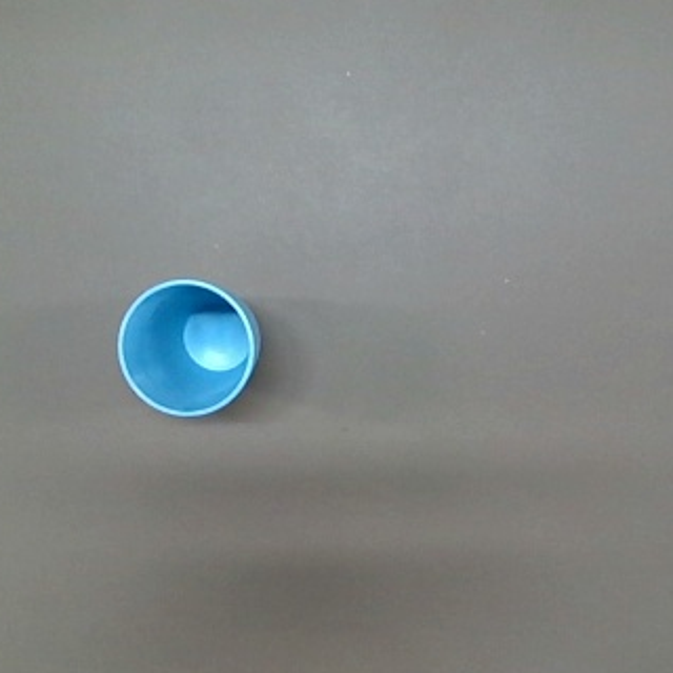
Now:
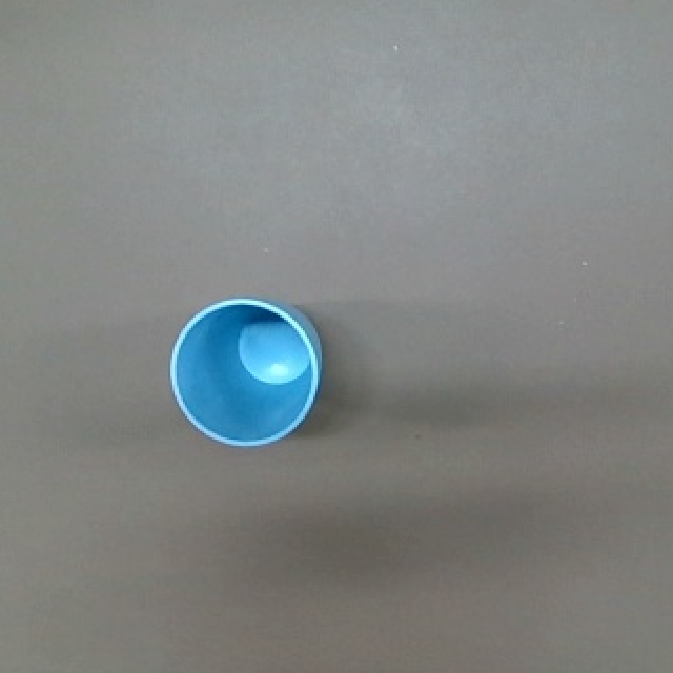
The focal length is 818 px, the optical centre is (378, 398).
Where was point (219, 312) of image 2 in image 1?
[168, 291]
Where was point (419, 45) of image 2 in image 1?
[369, 73]
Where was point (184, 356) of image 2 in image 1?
[131, 329]
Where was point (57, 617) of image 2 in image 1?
out of view
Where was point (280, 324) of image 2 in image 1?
[224, 312]
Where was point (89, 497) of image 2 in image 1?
[28, 467]
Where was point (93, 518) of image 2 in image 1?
[30, 488]
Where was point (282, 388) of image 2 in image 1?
[221, 373]
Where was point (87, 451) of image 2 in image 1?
[30, 422]
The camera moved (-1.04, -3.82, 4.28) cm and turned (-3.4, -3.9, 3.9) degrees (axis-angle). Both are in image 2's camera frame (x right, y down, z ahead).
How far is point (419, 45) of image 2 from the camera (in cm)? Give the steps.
Same point in image 1: (369, 73)
Lens distortion: small
Without the rotation = (369, 73) rotated by (3.4, 3.9, -3.9) degrees = (401, 15)
Parallax in y = 15 - 45 = -30 px
Pixels from centre = 15 - 398 = -383 px
Depth = (focal length * move down - pixels from centre * move ahead) / parallax = (818 * (-3.82) - (-383) * 4.28) / (-30) = (-3124.76 - (-1639.24)) / (-30) = -1485.52 / (-30) = 49.5 cm
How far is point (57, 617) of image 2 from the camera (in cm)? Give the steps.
Same point in image 1: out of view, so can't triangulate
Depth: about 57.8 cm
